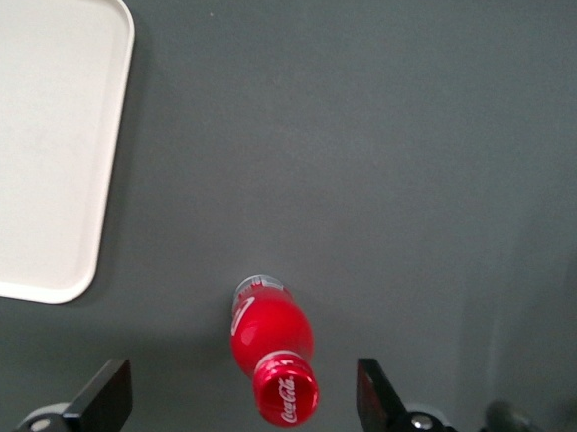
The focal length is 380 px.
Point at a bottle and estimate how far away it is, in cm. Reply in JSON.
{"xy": [271, 332], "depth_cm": 19.5}
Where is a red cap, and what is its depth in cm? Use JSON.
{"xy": [284, 382], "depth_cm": 15.0}
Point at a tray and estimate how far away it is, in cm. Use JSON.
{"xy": [35, 67], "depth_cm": 31.6}
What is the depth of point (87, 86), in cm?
32.1
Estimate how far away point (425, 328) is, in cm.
35.7
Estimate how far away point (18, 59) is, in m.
0.315
